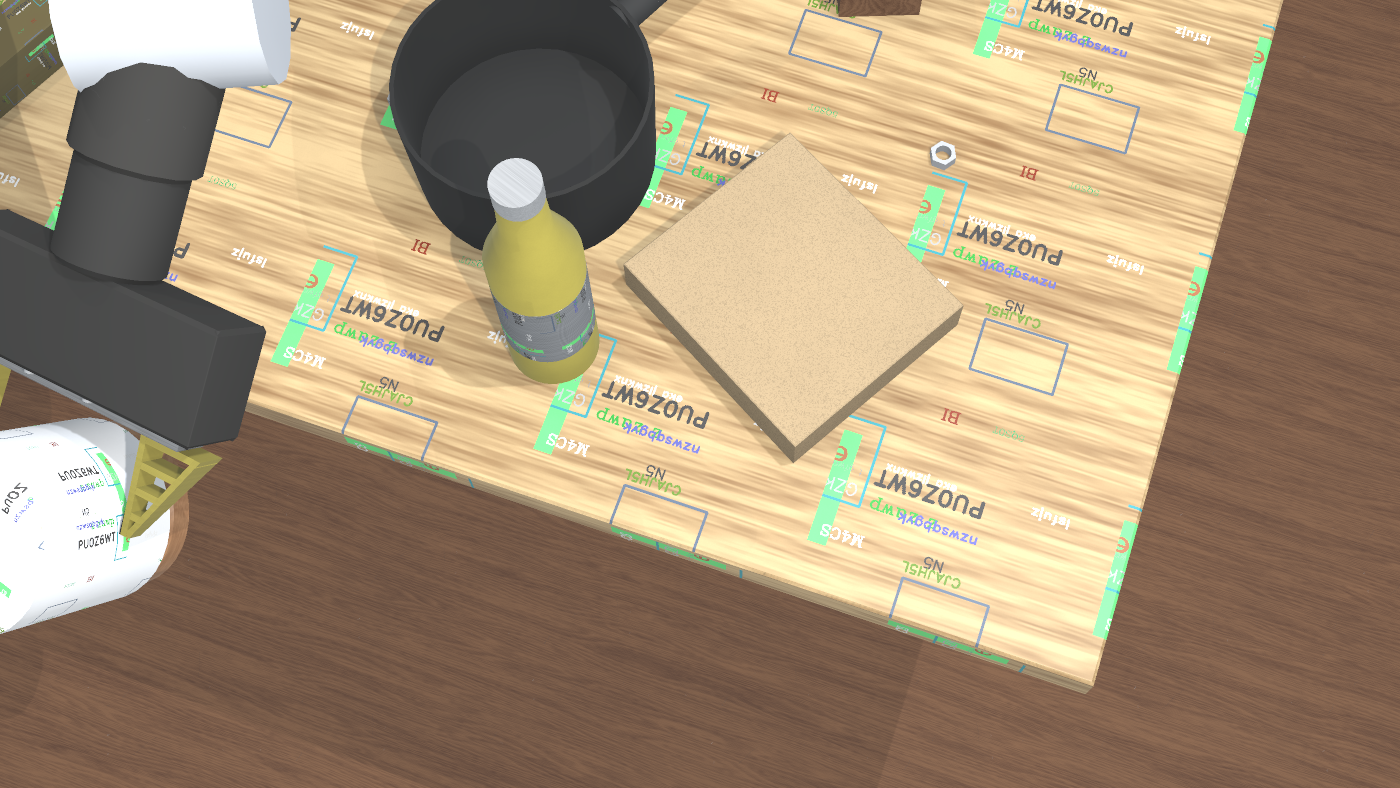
how far away is the nut located at (946, 149) from the box located at (792, 296)
Give it in inches.
approx. 6.5 in
Could you tell me how far apart the bottle located at (538, 278) and the jar located at (75, 520) really are in inches?
approx. 13.1 in
Confirm or deny: the box located at (792, 296) is wider than 15 in. Yes or no?
no
Estimate how far from the lens the bottle located at (538, 278) is. Give it in inches.
approx. 40.3 in
The jar located at (75, 520) or the nut located at (946, 149): which one is farther away from the camera?
the nut
